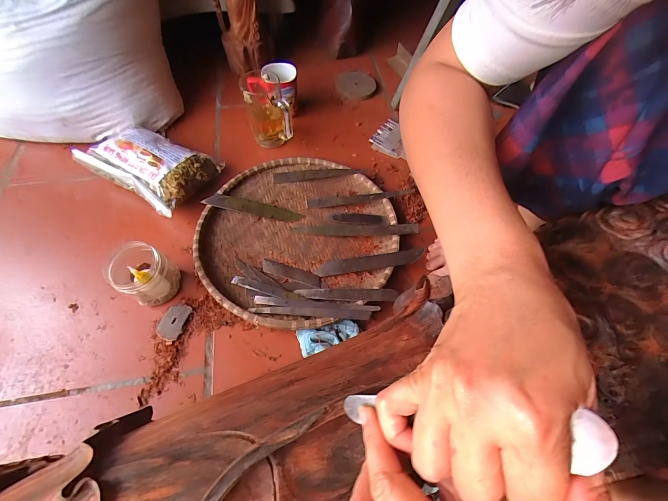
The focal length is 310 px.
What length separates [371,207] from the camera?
1.908ft

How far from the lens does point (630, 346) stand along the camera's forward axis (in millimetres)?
250

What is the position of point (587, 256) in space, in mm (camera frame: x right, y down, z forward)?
(234, 5, 289)

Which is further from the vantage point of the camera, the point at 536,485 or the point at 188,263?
the point at 188,263

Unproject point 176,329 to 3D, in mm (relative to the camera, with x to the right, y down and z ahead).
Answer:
(-236, 118, 466)

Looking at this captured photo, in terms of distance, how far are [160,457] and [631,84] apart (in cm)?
39.0

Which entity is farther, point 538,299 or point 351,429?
point 351,429

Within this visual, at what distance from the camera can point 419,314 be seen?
271mm

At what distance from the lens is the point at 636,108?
217mm

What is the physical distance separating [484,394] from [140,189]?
0.608m

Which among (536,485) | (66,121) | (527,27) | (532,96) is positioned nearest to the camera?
(536,485)

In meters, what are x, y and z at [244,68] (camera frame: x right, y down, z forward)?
(-0.227, -0.459, 0.785)

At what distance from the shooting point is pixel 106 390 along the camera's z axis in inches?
16.94

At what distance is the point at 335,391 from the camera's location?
224 millimetres

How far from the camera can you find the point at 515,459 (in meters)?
0.126

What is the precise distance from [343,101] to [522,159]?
57.0 centimetres

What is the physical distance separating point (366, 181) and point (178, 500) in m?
0.520

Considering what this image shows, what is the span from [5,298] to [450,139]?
0.686 metres

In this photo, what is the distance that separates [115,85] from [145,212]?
0.252m

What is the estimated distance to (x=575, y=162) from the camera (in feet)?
0.920

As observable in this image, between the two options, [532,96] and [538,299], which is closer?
[538,299]

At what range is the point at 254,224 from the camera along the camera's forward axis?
565 mm

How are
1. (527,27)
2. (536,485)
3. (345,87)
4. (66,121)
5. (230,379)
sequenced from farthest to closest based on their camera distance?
(345,87) > (66,121) > (230,379) > (527,27) > (536,485)
